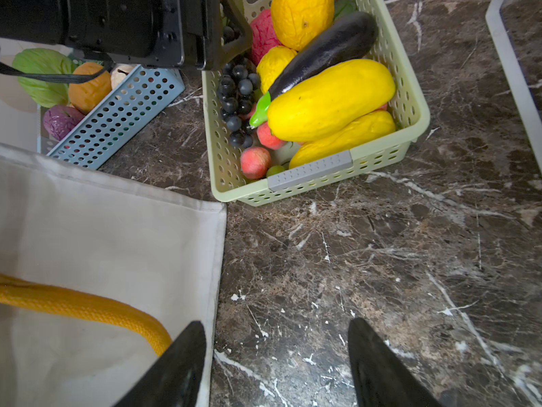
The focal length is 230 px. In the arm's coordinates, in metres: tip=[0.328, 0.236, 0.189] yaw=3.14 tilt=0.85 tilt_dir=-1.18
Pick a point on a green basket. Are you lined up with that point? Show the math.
Green basket: at (389, 50)
Where the gripper would land, going straight down: (339, 296)
Error right in the picture ≈ 0.077 m
Error up in the picture ≈ 0.213 m
Picture right, in the arm's axes = (cos(yaw), sin(yaw)) = (cos(3.14), sin(3.14)) = (-1.000, 0.002)
Picture up, in the arm's axes = (-sin(yaw), cos(yaw)) = (-0.002, -1.000)
Move = error right × picture right + error up × picture up = 0.077 × (-1.000, 0.002) + 0.213 × (-0.002, -1.000) = (-0.077, -0.213) m
Goal = tip + move = (0.328, 0.236) + (-0.077, -0.213) = (0.251, 0.023) m
Length of the move = √((-0.077)² + (-0.213)²) = 0.226 m
Lined up (within 0.02 m)? 0.226 ≥ 0.02, so no
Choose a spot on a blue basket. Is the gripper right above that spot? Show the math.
Blue basket: at (149, 88)
Where the gripper would land, going straight down: (339, 296)
Error right in the picture ≈ -0.284 m
Error up in the picture ≈ 0.312 m
Picture right, in the arm's axes = (cos(yaw), sin(yaw)) = (cos(3.14), sin(3.14)) = (-1.000, 0.002)
Picture up, in the arm's axes = (-sin(yaw), cos(yaw)) = (-0.002, -1.000)
Move = error right × picture right + error up × picture up = -0.284 × (-1.000, 0.002) + 0.312 × (-0.002, -1.000) = (0.283, -0.313) m
Goal = tip + move = (0.328, 0.236) + (0.283, -0.313) = (0.611, -0.077) m
Length of the move = √(0.283² + (-0.313)²) = 0.422 m
Lined up (within 0.02 m)? 0.422 ≥ 0.02, so no
